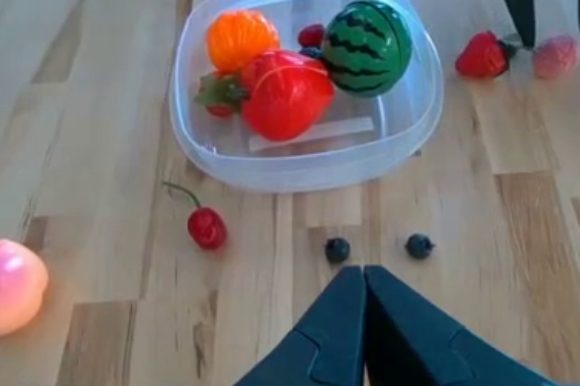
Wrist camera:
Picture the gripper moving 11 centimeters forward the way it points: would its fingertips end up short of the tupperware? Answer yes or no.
yes

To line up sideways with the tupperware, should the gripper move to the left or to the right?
left

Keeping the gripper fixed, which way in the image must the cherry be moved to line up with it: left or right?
right

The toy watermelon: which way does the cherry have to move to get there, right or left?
right

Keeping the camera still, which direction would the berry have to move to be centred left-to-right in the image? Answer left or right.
left

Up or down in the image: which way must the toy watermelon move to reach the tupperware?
down

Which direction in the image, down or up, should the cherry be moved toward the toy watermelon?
up

